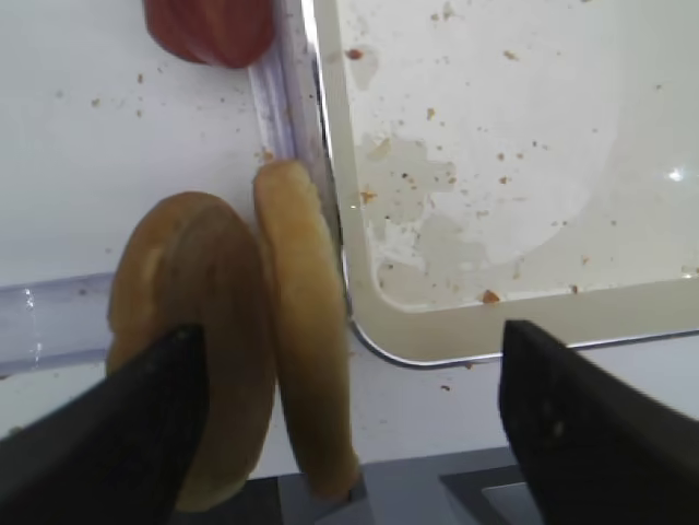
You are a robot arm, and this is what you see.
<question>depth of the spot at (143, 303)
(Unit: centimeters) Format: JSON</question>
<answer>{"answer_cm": 11.7}</answer>
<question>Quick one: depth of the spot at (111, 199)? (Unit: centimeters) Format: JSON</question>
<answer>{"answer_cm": 19.4}</answer>
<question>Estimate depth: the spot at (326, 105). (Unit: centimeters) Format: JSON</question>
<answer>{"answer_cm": 18.7}</answer>
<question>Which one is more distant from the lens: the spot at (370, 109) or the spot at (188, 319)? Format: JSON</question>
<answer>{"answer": "spot at (370, 109)"}</answer>
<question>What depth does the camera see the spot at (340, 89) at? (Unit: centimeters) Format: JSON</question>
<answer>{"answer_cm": 18.6}</answer>
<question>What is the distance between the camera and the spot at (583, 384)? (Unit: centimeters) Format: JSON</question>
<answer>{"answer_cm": 8.7}</answer>
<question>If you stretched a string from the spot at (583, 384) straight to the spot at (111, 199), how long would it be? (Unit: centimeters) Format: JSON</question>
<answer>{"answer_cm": 16.8}</answer>
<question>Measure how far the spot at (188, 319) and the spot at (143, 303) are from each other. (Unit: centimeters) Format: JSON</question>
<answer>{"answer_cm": 1.3}</answer>
